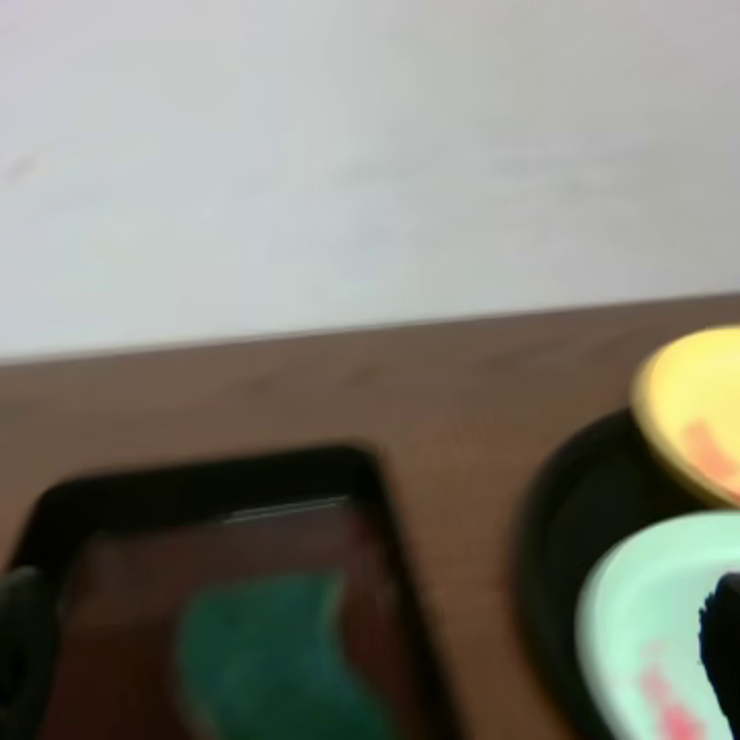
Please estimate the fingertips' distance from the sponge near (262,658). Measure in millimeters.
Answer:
Approximately 199 millimeters.
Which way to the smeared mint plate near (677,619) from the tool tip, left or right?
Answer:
Right.
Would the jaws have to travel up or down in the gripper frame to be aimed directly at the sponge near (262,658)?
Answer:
Down.
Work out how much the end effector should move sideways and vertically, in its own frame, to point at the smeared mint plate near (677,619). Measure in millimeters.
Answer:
Right 138 millimeters and down 168 millimeters.
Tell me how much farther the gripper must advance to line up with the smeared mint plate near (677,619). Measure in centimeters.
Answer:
Approximately 15.6 centimeters.
